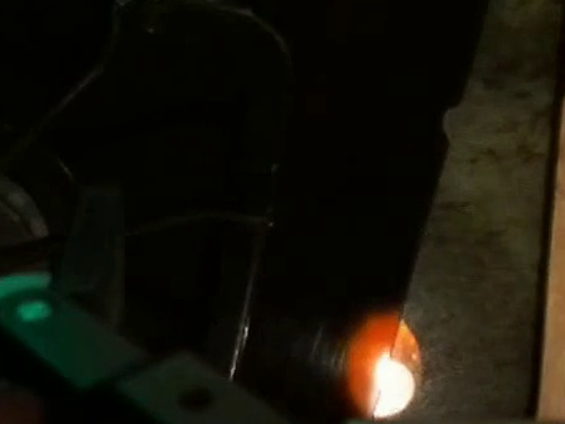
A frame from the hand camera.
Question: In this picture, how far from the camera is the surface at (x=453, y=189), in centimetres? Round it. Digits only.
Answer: 38

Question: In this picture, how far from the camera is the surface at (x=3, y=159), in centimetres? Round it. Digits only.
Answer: 33

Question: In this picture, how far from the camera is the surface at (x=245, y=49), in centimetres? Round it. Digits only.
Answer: 31

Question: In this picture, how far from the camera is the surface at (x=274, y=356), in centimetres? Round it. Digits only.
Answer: 39

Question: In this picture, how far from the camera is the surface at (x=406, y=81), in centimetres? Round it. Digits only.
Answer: 35

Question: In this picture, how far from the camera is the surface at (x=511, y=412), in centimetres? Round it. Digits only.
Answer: 42

